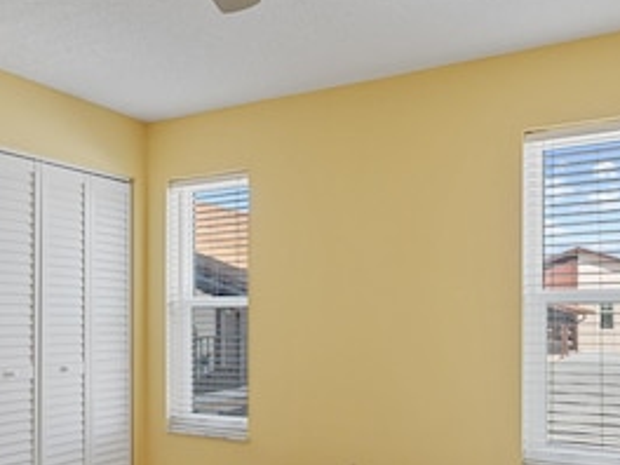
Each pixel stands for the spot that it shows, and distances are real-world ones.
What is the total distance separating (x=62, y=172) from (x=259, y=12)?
1732mm

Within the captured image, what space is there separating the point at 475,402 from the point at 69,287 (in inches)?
96.7

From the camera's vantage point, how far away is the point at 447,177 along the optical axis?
3.28m

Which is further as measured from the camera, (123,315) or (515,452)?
(123,315)

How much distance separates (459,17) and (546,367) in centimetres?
168

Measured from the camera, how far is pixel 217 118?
4.20m

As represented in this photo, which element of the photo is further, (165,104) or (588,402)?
(165,104)

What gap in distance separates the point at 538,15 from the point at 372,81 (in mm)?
1048

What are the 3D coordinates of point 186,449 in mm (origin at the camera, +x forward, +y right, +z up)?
(4109, -787, -1431)

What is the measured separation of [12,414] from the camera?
11.6 ft

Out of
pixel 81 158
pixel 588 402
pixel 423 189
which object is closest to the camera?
pixel 588 402

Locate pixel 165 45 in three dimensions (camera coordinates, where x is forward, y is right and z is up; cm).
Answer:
(325, -67, 87)

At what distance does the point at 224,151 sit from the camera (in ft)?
13.6

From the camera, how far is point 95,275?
4.09 meters

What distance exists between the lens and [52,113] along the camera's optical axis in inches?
154

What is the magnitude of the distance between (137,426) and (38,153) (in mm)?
1822

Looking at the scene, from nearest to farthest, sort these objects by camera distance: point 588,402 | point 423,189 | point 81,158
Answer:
1. point 588,402
2. point 423,189
3. point 81,158

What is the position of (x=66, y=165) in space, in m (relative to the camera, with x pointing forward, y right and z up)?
(3.97, -1.40, 0.36)

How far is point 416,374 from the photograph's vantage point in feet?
10.7

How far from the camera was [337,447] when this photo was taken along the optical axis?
347cm

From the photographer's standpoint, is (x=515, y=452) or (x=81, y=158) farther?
(x=81, y=158)

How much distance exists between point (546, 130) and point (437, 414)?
4.99ft

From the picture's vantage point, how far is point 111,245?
4.22 metres
